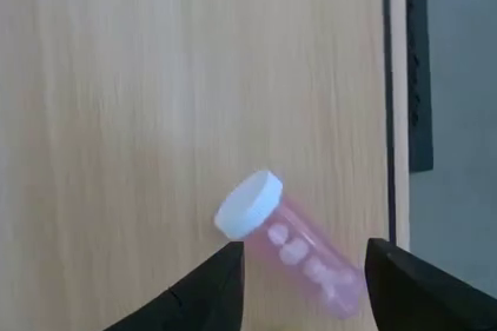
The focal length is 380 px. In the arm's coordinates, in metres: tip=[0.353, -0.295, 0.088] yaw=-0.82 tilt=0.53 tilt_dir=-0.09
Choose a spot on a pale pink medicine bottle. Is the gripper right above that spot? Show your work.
Pale pink medicine bottle: at (325, 271)
Spot straight below the gripper: (252, 237)
Error right in the picture ≈ 0.033 m
Error up in the picture ≈ -0.016 m
Picture right, in the arm's axes = (cos(yaw), sin(yaw)) = (cos(-0.82), sin(-0.82)) = (0.682, -0.731)
Picture up, in the arm's axes = (-sin(yaw), cos(yaw)) = (0.731, 0.682)
Move = error right * picture right + error up * picture up = 0.033 * (0.682, -0.731) + (-0.016) * (0.731, 0.682) = (0.011, -0.035) m
New position = tip + move = (0.353, -0.295) + (0.011, -0.035) = (0.364, -0.330) m
Distance to move = sqrt(0.011^2 + (-0.035)^2) = 0.037 m
Lined up (within 0.02 m)? 0.037 >= 0.02, so no
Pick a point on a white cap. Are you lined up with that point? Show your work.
White cap: at (252, 202)
Spot straight below the gripper: (252, 237)
Error right in the picture ≈ -0.001 m
Error up in the picture ≈ 0.015 m
Picture right, in the arm's axes = (cos(yaw), sin(yaw)) = (cos(-0.82), sin(-0.82)) = (0.682, -0.731)
Picture up, in the arm's axes = (-sin(yaw), cos(yaw)) = (0.731, 0.682)
Move = error right * picture right + error up * picture up = -0.001 * (0.682, -0.731) + 0.015 * (0.731, 0.682) = (0.010, 0.011) m
New position = tip + move = (0.353, -0.295) + (0.010, 0.011) = (0.363, -0.284) m
Distance to move = sqrt(0.010^2 + 0.011^2) = 0.015 m
Lined up (within 0.02 m)? 0.015 < 0.02, so yes
